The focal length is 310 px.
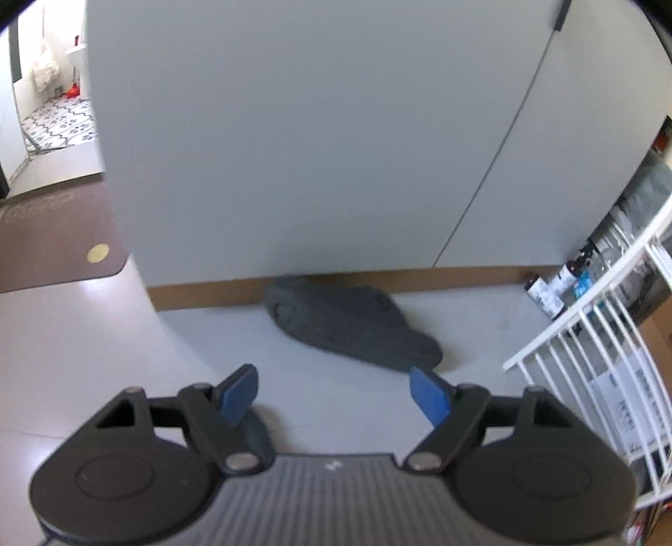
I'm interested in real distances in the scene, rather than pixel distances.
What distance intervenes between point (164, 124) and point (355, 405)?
0.438 metres

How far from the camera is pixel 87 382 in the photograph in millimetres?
355

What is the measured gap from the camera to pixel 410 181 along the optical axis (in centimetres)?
40.5

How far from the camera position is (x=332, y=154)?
34.8cm

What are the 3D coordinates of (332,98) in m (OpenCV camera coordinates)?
(-0.002, -0.211, 0.287)

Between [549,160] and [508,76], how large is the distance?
204 mm

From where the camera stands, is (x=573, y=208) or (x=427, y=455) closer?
(x=427, y=455)

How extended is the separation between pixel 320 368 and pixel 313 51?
16.36 inches

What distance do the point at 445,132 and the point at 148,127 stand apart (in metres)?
0.356

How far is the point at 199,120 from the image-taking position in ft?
0.878

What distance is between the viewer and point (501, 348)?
54.5 centimetres

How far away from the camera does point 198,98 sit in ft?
0.811

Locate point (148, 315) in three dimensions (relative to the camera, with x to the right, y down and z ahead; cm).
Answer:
(-31.0, 3.5, 45.0)

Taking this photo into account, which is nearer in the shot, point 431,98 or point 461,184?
point 431,98

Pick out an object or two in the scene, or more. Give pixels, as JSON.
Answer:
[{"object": "dark grey clog", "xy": [349, 324]}, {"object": "brown mat", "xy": [55, 235]}, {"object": "rack", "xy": [588, 336]}]

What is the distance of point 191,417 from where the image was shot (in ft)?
0.247

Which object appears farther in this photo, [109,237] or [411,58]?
[109,237]

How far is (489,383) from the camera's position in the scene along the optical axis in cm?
49.3
